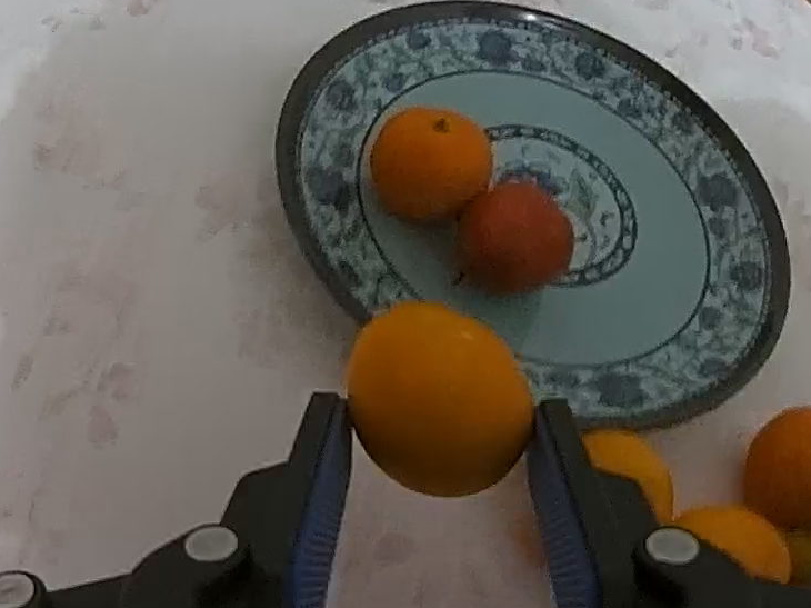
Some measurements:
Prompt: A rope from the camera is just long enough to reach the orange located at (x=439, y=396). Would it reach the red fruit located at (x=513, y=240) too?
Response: no

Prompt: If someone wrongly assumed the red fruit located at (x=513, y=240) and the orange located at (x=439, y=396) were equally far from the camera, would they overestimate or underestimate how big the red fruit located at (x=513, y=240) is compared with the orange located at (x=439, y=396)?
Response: underestimate

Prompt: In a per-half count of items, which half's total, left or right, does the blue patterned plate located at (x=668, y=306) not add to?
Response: left

